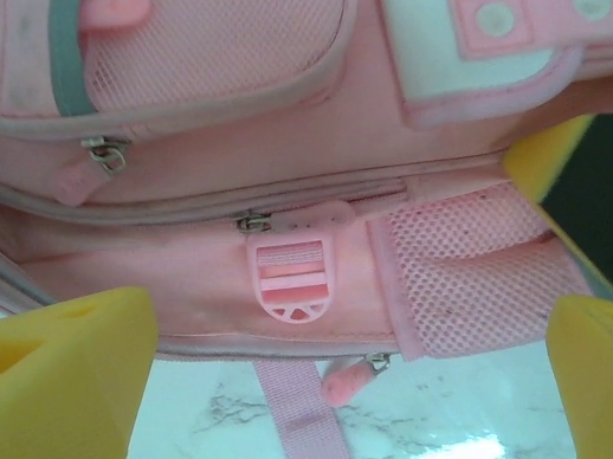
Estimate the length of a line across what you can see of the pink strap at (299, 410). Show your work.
True span: about 2.4 cm
Opposite edges: (274, 419), (324, 402)
Span in pixels = sqrt((324 - 274)^2 + (419 - 402)^2) = 53 px
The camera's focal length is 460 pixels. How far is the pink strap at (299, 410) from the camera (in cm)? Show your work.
Distance = focal length * true span / span in pixels = 460 * 2.4 / 53 = 20.8 cm
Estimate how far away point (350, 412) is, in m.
0.211
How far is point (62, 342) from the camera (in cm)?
6.9
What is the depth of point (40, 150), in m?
0.134
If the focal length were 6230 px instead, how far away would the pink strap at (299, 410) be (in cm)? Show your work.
Distance = focal length * true span / span in pixels = 6230 * 2.4 / 53 = 282.1 cm
